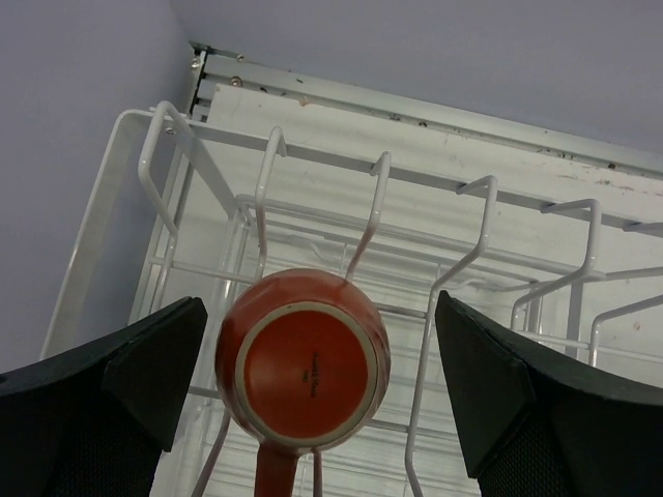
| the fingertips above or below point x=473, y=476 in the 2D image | above |
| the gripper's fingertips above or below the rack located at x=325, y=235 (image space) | below |
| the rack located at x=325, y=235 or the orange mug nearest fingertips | orange mug |
